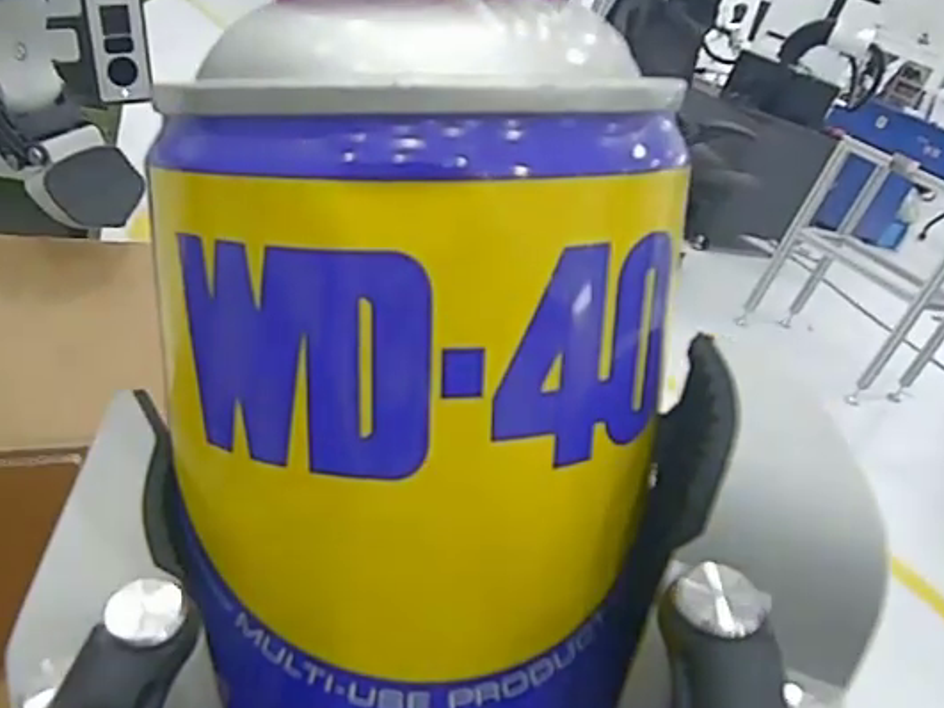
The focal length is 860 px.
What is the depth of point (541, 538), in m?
0.090
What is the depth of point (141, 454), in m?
0.108
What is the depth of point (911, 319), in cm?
296.2
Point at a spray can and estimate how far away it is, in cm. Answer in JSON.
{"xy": [418, 180], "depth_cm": 7.6}
